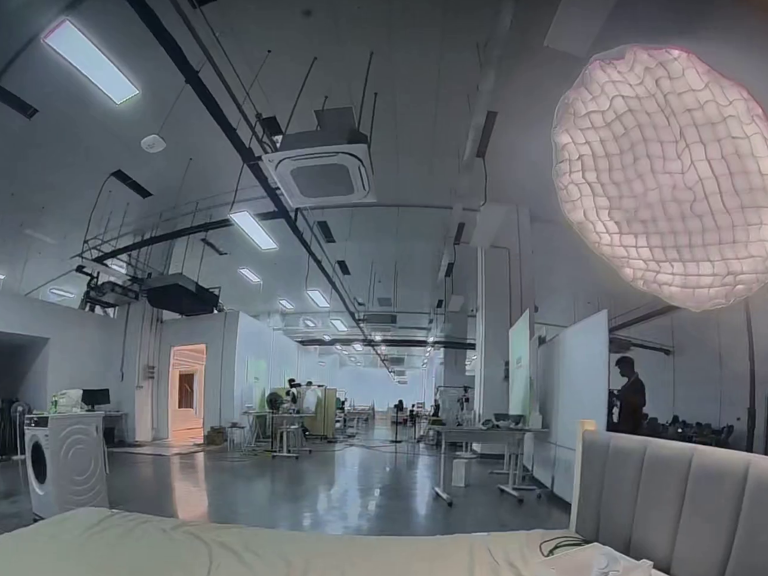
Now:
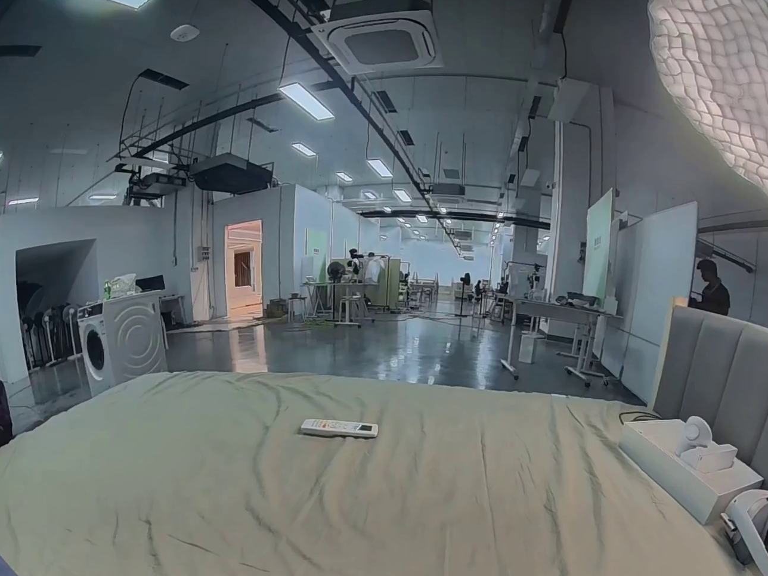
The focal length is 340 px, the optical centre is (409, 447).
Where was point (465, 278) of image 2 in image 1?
[399, 404]
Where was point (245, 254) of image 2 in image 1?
[189, 376]
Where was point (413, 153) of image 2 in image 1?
[349, 283]
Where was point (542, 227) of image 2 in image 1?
[469, 348]
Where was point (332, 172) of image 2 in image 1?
[275, 299]
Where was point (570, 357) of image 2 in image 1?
[502, 474]
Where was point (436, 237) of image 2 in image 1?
[371, 363]
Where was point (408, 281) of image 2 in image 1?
[345, 408]
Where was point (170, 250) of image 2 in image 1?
[118, 364]
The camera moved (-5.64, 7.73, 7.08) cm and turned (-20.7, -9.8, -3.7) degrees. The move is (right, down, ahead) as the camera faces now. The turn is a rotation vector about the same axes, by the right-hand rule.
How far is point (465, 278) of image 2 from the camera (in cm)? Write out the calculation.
In image 1: (399, 404)
Lens distortion: too large to triangulate
Depth by eye ≈ 603.8 cm
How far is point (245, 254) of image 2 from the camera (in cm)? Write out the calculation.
In image 1: (189, 376)
Lens distortion: too large to triangulate
Depth by eye ≈ 627.3 cm
